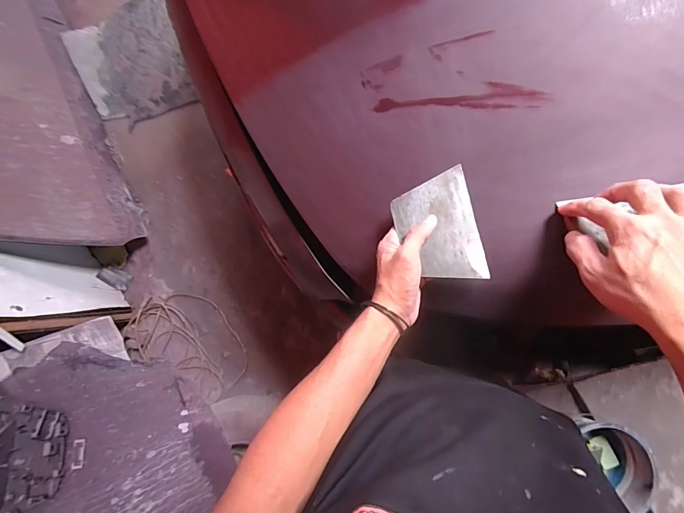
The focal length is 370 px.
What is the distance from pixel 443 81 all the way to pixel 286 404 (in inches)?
16.80

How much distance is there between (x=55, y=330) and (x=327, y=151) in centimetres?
96.9

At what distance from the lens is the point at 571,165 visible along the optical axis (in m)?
0.440

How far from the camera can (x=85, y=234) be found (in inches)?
47.58

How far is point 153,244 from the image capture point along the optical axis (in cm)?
137.0

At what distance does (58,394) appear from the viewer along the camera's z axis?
0.871 m

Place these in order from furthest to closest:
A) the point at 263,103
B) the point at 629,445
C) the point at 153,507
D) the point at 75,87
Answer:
1. the point at 75,87
2. the point at 629,445
3. the point at 153,507
4. the point at 263,103

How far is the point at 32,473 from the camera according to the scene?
2.482 feet

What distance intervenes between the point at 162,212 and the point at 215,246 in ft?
0.755

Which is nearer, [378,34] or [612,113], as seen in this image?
[612,113]

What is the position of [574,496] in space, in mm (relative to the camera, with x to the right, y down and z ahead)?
(167, 172, 262)

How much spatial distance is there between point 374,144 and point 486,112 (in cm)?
14.7

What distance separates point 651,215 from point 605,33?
0.231 m

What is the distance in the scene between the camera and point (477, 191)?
46.5cm

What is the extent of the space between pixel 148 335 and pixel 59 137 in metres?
0.716

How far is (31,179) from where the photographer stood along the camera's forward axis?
3.559ft

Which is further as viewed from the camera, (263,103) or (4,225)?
(4,225)

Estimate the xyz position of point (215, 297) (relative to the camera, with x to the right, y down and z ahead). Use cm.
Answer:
(-47.7, 15.4, 137.3)

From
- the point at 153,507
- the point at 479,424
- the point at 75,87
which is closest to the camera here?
the point at 479,424

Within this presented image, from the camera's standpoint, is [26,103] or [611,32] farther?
[26,103]

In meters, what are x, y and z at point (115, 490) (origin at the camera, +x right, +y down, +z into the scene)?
(-0.547, 0.568, 0.884)

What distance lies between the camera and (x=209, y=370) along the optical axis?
1318mm

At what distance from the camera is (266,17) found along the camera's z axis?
1.743ft
